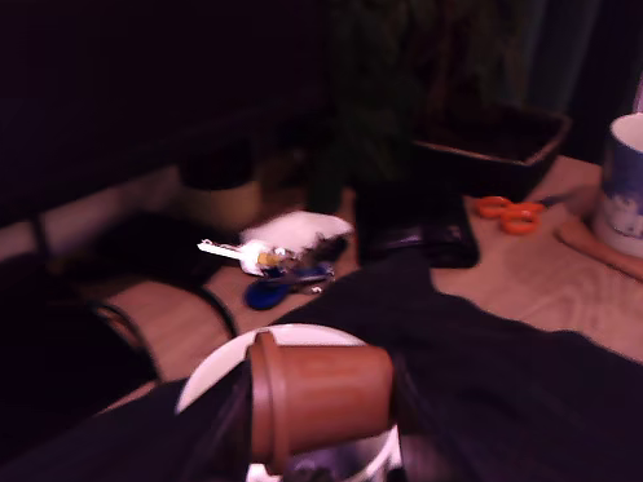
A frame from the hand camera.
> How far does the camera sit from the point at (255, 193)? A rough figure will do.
The depth is 18in.
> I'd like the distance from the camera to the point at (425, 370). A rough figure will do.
That's 12in.
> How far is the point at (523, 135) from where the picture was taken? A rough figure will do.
The depth is 22in.
